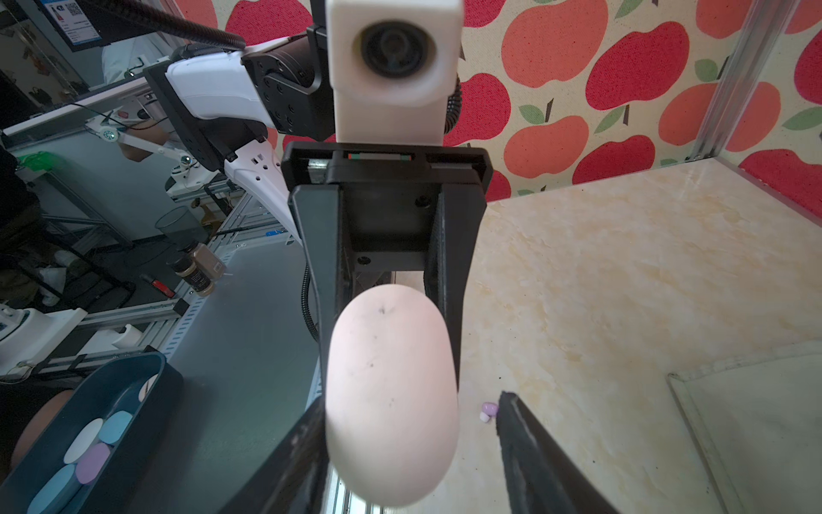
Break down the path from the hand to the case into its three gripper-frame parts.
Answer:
left 0.6 centimetres / up 2.0 centimetres / back 1.2 centimetres
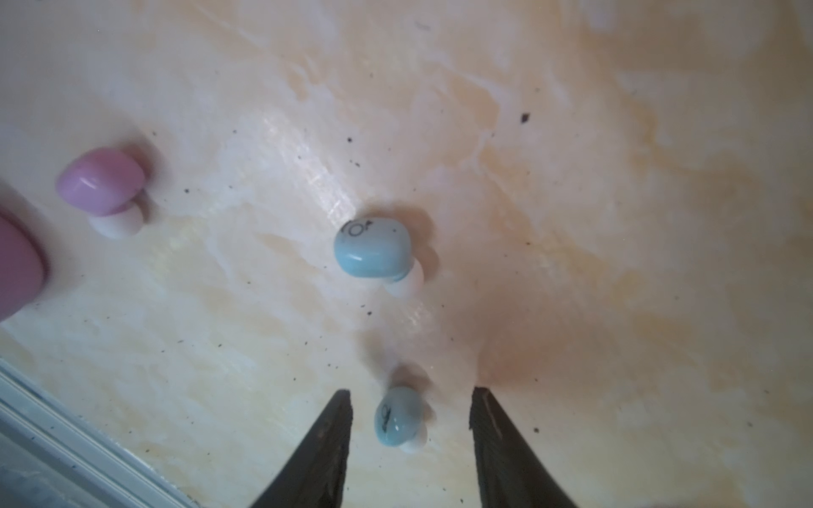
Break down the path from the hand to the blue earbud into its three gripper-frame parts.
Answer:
left 0.5 centimetres / down 0.8 centimetres / forward 0.2 centimetres
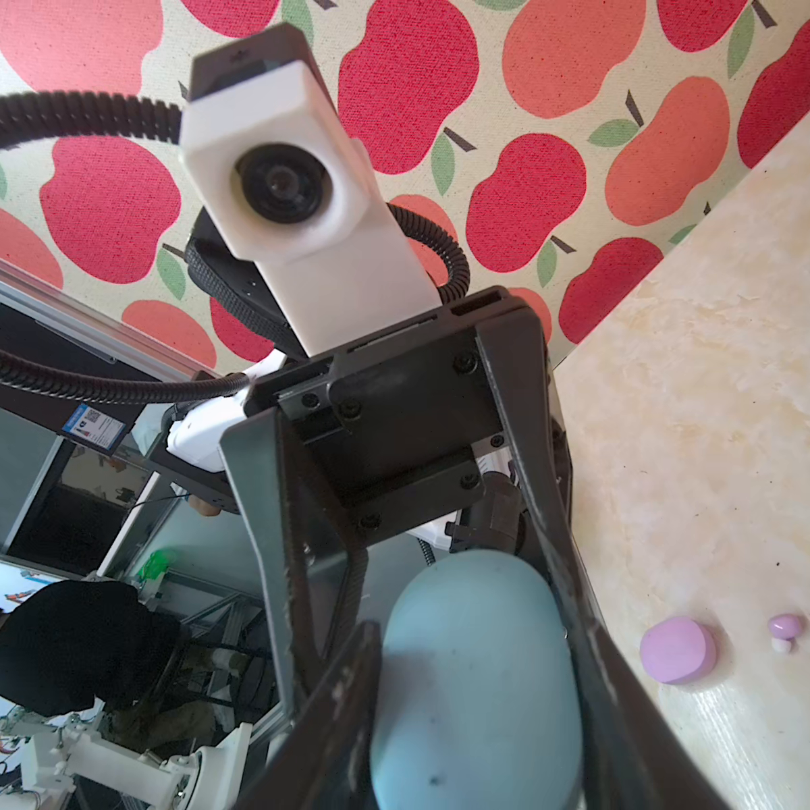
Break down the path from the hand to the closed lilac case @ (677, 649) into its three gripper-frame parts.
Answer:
right 16.4 centimetres / down 25.2 centimetres / forward 18.1 centimetres
